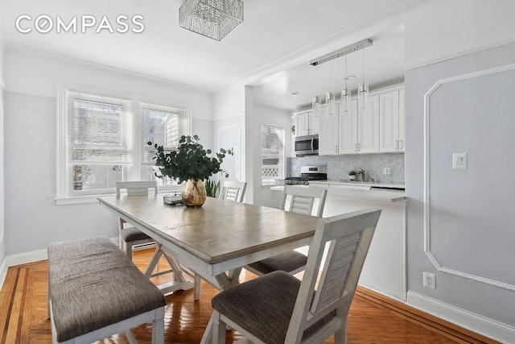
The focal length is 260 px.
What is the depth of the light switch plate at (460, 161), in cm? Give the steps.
Edges: (459, 152), (459, 169)
Physical size ≈ 12.1 cm
Size in pixels = 169 - 152 = 17 px
Distance from the camera = focal length · physical size / size in pixels = 260 · 12.1 / 17 = 185.1 cm
